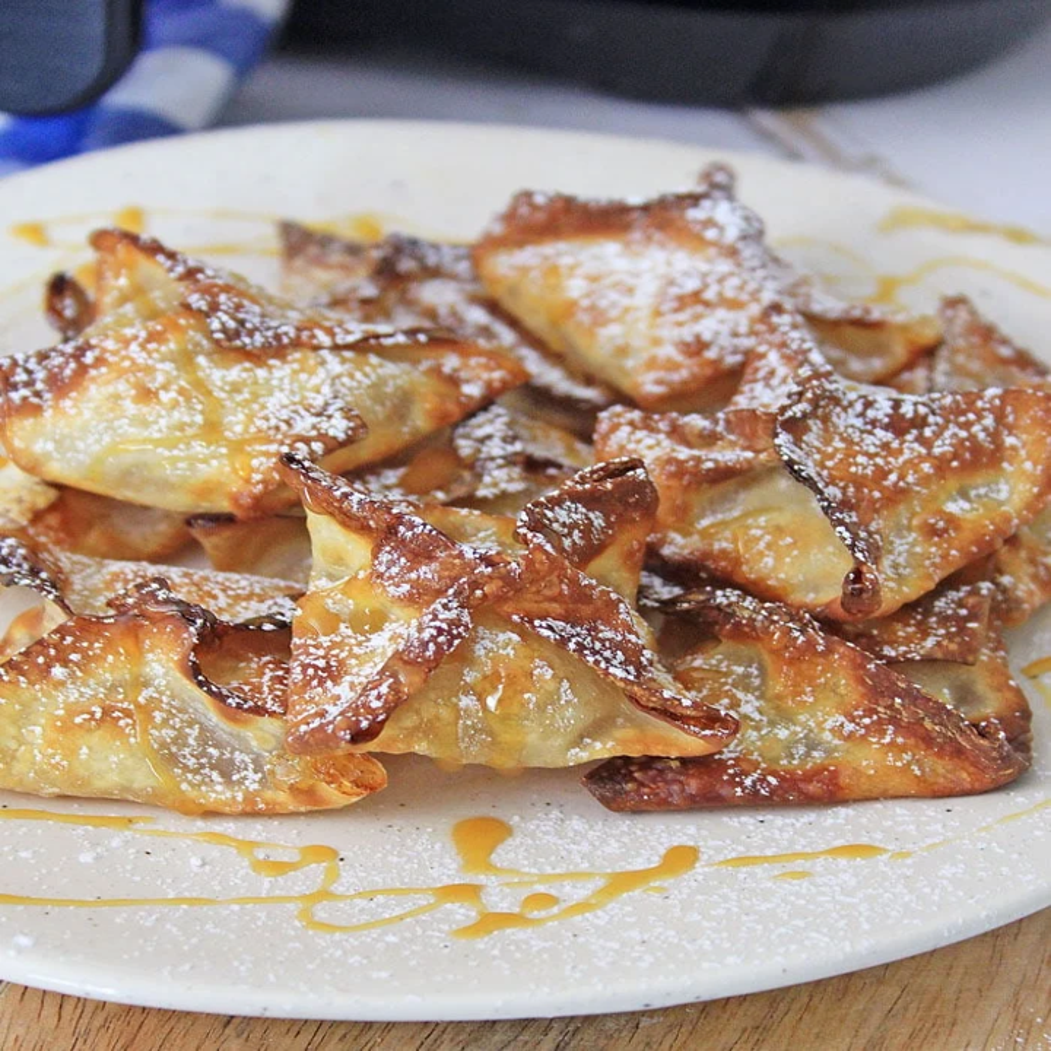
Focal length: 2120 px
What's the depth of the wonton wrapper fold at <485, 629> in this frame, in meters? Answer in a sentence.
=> Relative to the camera, the wonton wrapper fold at <485, 629> sits at a depth of 0.310 m.
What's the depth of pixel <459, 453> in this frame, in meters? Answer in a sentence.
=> Relative to the camera, pixel <459, 453> sits at a depth of 0.362 m.
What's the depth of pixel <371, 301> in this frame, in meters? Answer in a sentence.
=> Relative to the camera, pixel <371, 301> sits at a depth of 0.400 m.
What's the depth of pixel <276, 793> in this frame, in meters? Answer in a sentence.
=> Relative to the camera, pixel <276, 793> sits at a depth of 0.310 m.
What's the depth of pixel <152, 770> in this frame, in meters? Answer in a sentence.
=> Relative to the camera, pixel <152, 770> sits at a depth of 0.312 m.
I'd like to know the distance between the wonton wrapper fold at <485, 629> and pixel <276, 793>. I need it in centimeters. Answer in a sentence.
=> As the crow flies, the wonton wrapper fold at <485, 629> to pixel <276, 793> is 3.9 cm.
